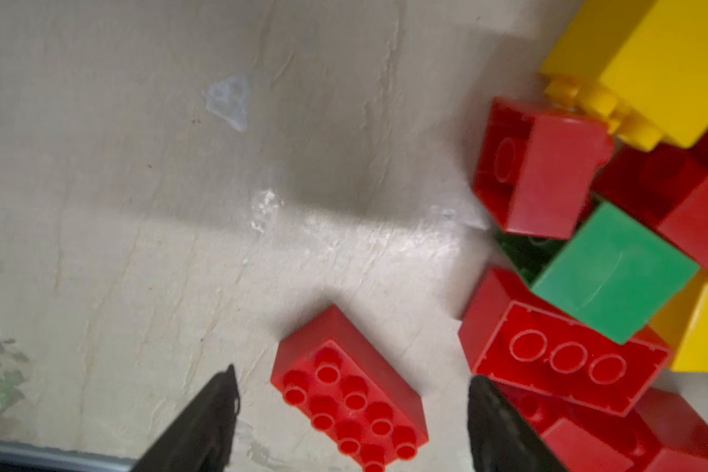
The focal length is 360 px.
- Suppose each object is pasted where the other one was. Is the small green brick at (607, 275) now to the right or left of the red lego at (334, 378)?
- left
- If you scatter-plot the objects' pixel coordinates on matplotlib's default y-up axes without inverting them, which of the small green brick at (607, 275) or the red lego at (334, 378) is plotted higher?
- the red lego
